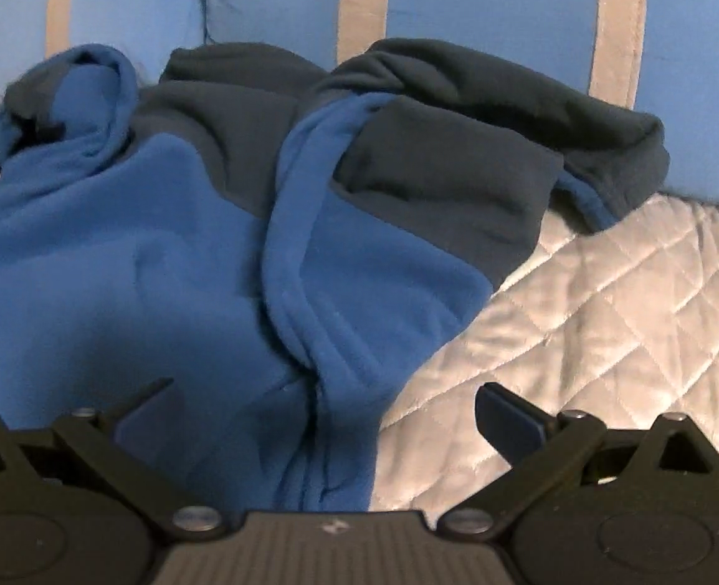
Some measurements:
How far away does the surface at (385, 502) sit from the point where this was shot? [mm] About 198 mm.
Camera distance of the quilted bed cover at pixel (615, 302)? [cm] The quilted bed cover at pixel (615, 302) sits about 26.7 cm away.
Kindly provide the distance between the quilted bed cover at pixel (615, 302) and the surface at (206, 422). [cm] 25.1 cm
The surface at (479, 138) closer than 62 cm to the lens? Yes.
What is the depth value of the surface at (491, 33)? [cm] Roughly 31.8 cm.
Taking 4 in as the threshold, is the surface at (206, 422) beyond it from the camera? Yes.
